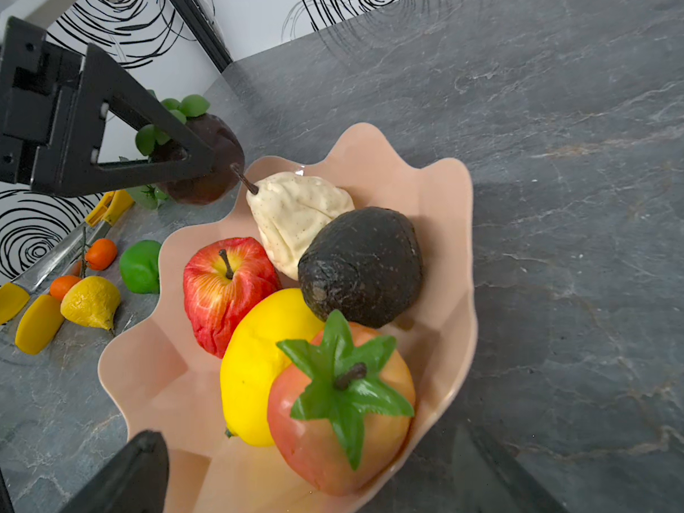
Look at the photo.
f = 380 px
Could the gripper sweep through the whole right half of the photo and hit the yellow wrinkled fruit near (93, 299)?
No.
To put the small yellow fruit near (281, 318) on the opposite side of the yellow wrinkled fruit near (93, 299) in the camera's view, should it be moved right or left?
Left.
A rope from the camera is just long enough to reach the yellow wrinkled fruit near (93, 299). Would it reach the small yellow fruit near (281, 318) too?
Yes.
